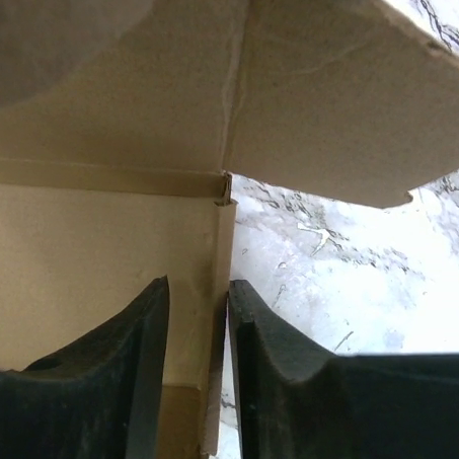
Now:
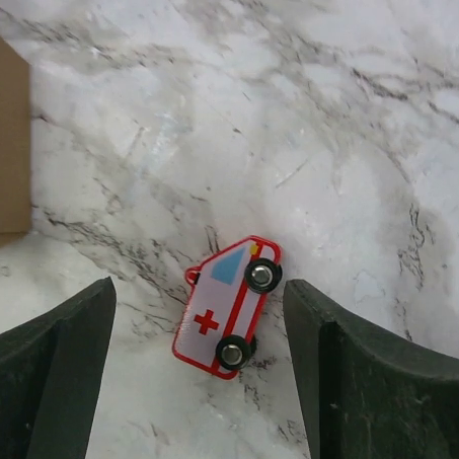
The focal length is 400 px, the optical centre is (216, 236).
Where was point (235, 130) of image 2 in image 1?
hidden
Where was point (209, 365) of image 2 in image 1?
out of view
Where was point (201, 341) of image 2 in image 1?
out of view
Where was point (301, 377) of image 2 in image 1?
on the gripper
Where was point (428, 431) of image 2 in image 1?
on the gripper
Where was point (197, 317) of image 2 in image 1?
out of view
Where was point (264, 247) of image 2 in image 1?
out of view
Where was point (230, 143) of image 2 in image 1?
hidden
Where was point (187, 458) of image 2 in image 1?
out of view
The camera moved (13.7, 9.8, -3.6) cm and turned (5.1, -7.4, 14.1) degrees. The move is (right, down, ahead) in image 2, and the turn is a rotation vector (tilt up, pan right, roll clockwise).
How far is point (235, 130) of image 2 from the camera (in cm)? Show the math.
Same point in image 1: hidden, so can't triangulate
Estimated depth ≈ 20.5 cm
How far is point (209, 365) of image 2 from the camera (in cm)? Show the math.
Same point in image 1: out of view, so can't triangulate
Estimated depth ≈ 19.1 cm
